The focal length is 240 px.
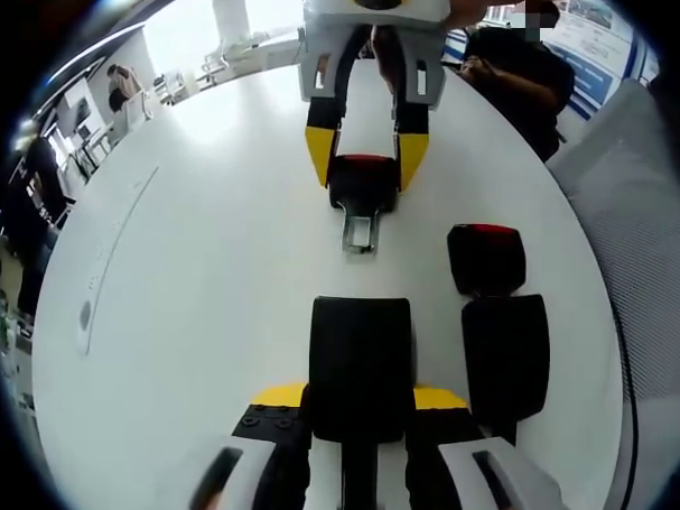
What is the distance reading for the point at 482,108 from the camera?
293 mm

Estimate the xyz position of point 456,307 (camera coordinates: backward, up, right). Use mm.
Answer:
(-133, -32, 73)

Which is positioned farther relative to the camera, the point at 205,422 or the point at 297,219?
the point at 297,219

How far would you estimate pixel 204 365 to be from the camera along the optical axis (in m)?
0.124

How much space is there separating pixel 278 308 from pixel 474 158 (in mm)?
239

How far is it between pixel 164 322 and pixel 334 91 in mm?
207

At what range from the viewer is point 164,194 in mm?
222

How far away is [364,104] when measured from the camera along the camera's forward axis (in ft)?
0.932

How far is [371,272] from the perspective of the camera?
15.0cm

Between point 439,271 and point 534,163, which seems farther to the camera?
point 534,163

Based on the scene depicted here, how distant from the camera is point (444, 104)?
28.8cm

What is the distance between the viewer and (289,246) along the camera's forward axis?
165 millimetres

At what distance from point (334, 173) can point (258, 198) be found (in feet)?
0.234

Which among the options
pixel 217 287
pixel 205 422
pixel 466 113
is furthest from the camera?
pixel 466 113

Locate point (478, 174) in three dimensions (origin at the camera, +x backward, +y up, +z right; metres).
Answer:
(-0.197, 0.083, 0.136)

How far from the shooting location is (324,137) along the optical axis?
0.151 metres

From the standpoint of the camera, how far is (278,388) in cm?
9.0

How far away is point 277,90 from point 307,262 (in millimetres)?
386

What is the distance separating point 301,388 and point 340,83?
18.4 cm

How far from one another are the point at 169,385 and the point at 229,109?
0.420 metres

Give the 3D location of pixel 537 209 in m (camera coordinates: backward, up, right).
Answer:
(-0.173, 0.050, 0.194)

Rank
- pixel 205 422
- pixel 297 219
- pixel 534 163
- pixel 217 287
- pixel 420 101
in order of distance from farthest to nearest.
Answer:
1. pixel 534 163
2. pixel 297 219
3. pixel 217 287
4. pixel 420 101
5. pixel 205 422

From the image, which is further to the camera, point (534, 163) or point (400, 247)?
point (534, 163)
